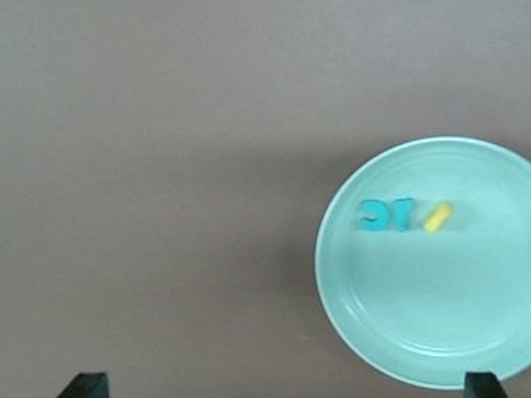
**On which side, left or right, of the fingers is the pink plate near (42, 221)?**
Not in this picture

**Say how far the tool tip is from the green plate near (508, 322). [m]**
0.344 m

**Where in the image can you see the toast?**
Not visible

